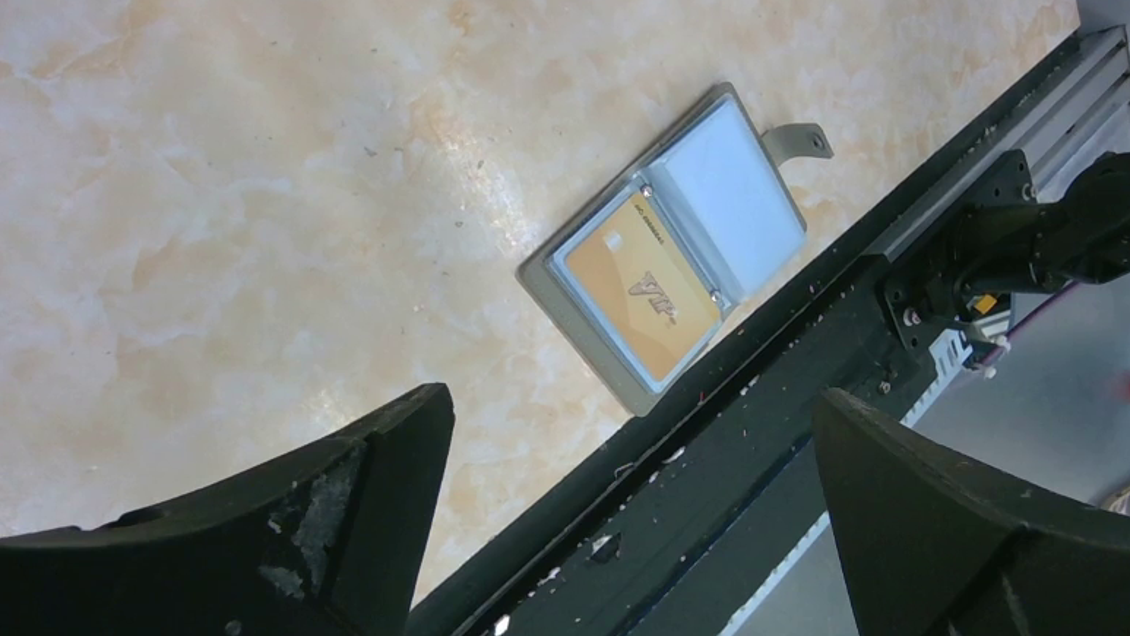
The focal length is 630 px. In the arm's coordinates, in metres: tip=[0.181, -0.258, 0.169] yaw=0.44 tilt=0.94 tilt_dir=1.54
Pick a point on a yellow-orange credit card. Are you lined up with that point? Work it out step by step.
Yellow-orange credit card: pixel (632, 271)
Going straight down, the gripper lands at: (444, 347)
Offset right in the picture ≈ 0.090 m
Offset up in the picture ≈ 0.035 m
Picture right, in the arm's axes = (cos(yaw), sin(yaw)) = (cos(0.44), sin(0.44)) = (0.905, 0.426)
Picture up, in the arm's axes = (-sin(yaw), cos(yaw)) = (-0.426, 0.905)
Move = offset right × picture right + offset up × picture up = 0.090 × (0.905, 0.426) + 0.035 × (-0.426, 0.905) = (0.067, 0.070) m
New position = tip + move = (0.181, -0.258) + (0.067, 0.070) = (0.248, -0.188) m
Distance to move = √(0.067² + 0.070²) = 0.097 m
Lined up (within 0.02 m)? 0.097 ≥ 0.02, so no
